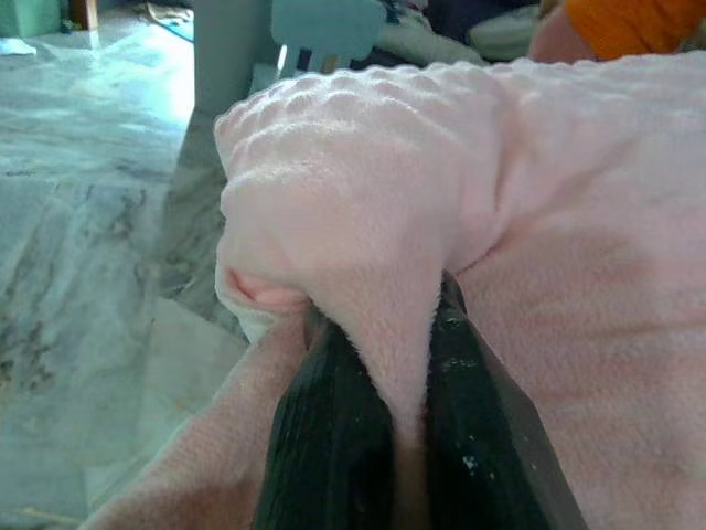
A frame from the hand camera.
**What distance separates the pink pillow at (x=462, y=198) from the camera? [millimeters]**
103

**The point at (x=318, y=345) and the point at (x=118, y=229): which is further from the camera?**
point at (x=118, y=229)

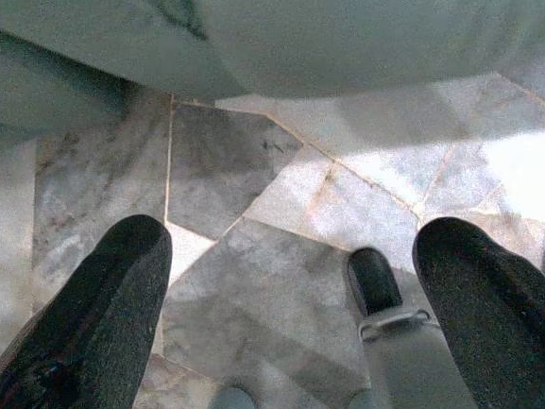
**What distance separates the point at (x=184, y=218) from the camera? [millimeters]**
678

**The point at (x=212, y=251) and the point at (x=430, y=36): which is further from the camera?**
point at (x=212, y=251)

